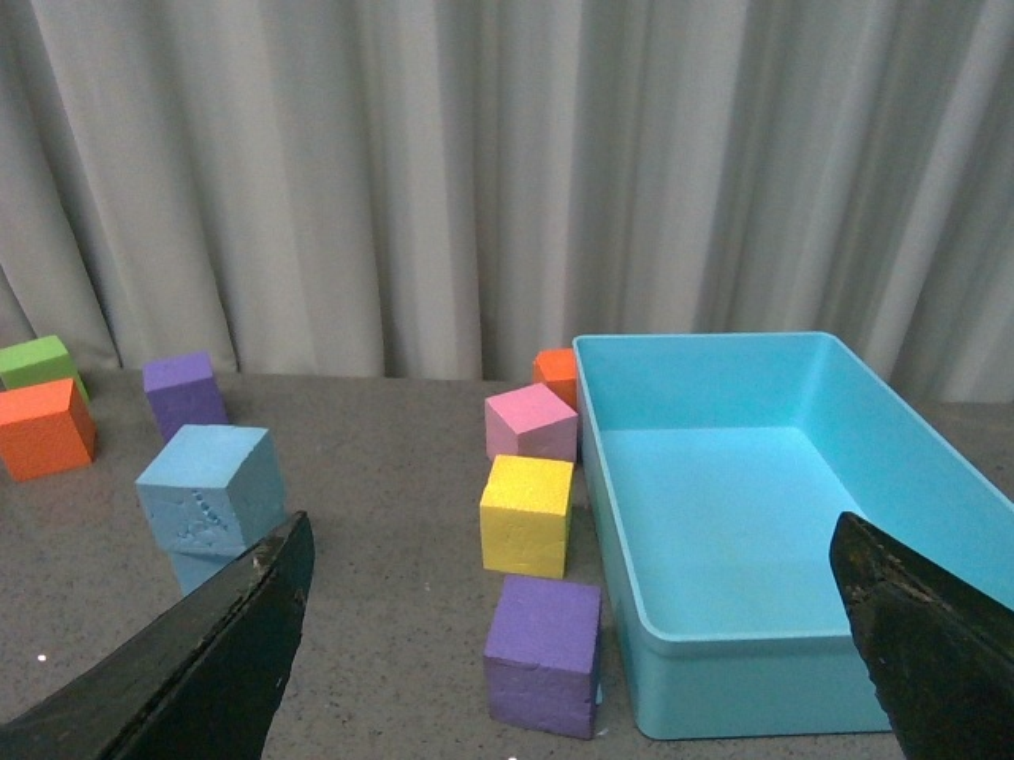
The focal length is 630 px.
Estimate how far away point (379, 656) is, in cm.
40.0
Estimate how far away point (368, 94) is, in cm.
58.8
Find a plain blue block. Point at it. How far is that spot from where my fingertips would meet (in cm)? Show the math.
Where the fingertips would meet: pixel (557, 529), depth: about 10.0 cm
Plain blue block: pixel (213, 490), depth: about 37.0 cm
Ahead = object depth - fingertip depth = 37.0 - 10.0 = 27.0 cm
Right of the fingertips: about -18.1 cm
Down from the fingertips: about 3.8 cm
Straight-line distance = sqrt(ahead^2 + right^2 + down^2) = sqrt(27.0^2 + (-18.1)^2 + 3.8^2) = 32.7 cm
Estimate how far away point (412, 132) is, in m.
0.58
